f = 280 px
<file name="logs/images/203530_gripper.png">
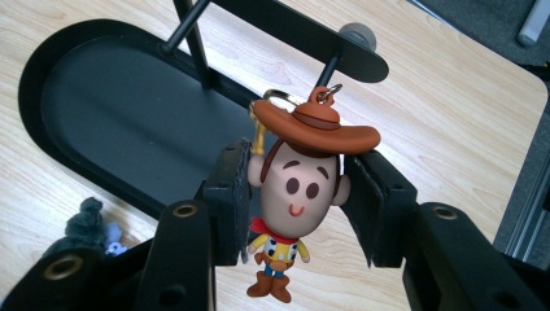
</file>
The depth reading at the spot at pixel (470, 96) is 34.5 centimetres.
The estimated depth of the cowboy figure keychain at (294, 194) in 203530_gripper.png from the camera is 8.7 centimetres.
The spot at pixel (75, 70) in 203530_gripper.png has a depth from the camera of 29.9 centimetres.
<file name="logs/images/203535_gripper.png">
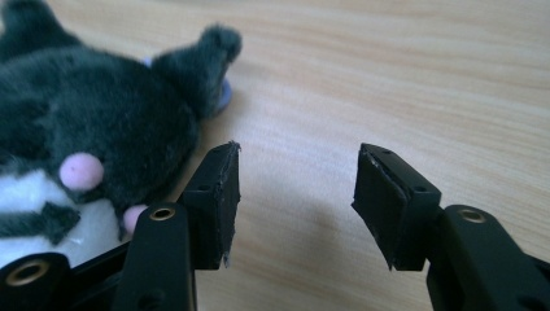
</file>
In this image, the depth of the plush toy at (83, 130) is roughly 8.2 centimetres.
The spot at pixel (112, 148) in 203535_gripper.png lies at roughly 8.5 centimetres from the camera.
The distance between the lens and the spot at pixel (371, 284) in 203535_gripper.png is 11.2 centimetres.
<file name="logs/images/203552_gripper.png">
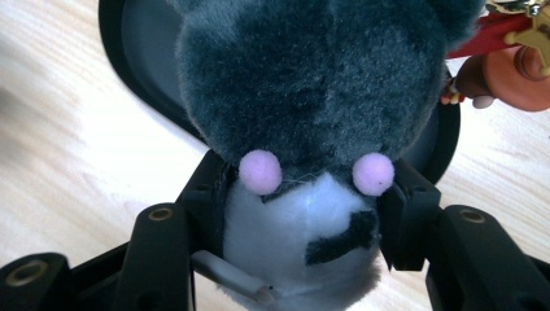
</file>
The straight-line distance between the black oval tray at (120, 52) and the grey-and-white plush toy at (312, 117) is 23.0 centimetres.
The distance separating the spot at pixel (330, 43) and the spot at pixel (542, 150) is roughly 27.0 centimetres.
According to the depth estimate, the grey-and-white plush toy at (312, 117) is 7.1 centimetres from the camera.
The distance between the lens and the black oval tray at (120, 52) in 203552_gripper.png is 23.6 centimetres.
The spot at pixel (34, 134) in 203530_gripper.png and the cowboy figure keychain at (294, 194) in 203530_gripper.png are 29.9 centimetres apart.
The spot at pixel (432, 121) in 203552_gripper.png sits 23.3 centimetres from the camera.
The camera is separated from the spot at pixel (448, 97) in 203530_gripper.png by 34.1 centimetres.
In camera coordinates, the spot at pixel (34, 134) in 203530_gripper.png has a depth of 26.8 centimetres.
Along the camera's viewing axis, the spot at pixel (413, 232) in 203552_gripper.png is 7.8 centimetres out.
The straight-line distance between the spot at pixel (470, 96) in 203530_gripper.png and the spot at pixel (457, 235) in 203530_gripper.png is 35.8 centimetres.
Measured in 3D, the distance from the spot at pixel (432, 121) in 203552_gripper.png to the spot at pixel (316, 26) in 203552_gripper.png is 20.9 centimetres.
